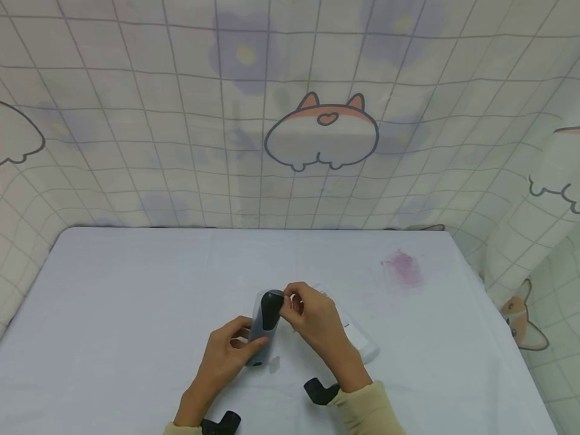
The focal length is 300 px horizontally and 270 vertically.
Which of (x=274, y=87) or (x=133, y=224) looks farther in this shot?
(x=133, y=224)

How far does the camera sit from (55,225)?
0.70 m

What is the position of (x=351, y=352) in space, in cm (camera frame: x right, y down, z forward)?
(9.5, 23.2, 47.0)

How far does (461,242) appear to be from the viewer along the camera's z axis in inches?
33.40

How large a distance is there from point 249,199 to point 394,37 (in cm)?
42.5

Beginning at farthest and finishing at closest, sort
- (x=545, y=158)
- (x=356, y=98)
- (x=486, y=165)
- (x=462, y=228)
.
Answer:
(x=462, y=228) → (x=486, y=165) → (x=545, y=158) → (x=356, y=98)

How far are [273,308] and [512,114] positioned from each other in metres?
0.59

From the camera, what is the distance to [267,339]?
50.7 centimetres

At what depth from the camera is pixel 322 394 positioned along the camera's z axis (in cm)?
45.7

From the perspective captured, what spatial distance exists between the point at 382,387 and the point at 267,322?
201 mm

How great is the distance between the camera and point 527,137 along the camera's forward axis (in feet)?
2.12

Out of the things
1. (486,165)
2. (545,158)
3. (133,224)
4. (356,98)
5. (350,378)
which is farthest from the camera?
(133,224)

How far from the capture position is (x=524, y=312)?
2.467ft

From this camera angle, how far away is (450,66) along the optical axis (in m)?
0.48

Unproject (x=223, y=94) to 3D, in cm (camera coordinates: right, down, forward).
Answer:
(-10.7, -21.9, 47.7)

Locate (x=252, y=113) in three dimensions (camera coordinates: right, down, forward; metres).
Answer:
(-0.063, -0.195, 0.506)

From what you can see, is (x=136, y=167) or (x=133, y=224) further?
(x=133, y=224)

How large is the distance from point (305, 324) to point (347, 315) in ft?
0.66

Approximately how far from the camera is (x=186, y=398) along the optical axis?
44.9 centimetres

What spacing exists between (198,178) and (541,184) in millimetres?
679

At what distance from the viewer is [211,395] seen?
451mm

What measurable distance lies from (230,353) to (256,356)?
2.37 inches

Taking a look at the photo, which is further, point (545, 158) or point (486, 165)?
point (486, 165)
